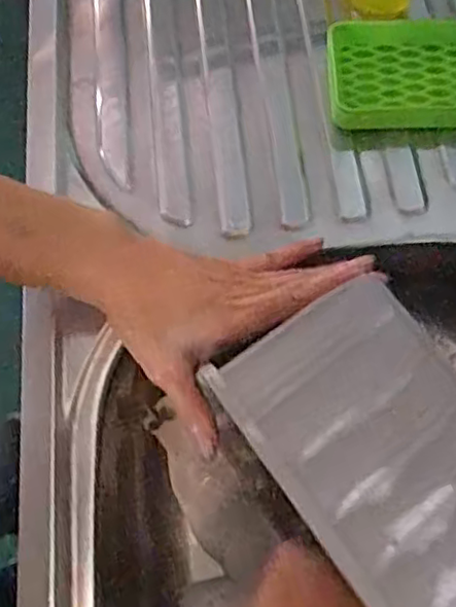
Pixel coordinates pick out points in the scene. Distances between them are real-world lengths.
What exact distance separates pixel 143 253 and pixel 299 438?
12.8cm

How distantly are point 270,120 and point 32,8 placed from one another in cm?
21.1

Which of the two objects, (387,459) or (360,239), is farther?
(360,239)

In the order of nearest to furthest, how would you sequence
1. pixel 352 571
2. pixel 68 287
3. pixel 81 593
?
pixel 352 571, pixel 68 287, pixel 81 593

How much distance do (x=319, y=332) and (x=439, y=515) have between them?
0.097m

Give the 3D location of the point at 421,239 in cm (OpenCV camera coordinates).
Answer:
(13.2, -4.4, 43.7)

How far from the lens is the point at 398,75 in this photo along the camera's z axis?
17.42 inches

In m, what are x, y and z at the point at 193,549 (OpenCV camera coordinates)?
(-0.023, 0.173, 0.528)

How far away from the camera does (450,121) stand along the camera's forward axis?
0.440 m

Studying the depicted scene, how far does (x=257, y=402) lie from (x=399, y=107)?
0.780 ft

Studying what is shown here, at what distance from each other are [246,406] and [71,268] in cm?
11.5

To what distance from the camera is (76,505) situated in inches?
16.84

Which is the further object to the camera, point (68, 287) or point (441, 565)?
point (68, 287)

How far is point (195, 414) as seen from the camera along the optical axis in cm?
38.0

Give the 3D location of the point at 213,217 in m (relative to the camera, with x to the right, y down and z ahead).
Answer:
(-0.009, -0.059, 0.439)

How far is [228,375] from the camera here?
0.330 meters

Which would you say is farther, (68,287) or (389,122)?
(389,122)

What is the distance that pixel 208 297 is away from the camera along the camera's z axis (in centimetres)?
36.7

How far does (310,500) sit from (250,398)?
51mm

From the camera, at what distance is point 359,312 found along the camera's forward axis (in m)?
0.344

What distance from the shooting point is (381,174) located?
448 millimetres

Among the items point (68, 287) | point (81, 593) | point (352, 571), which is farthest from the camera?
point (81, 593)

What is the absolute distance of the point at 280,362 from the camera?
13.11 inches
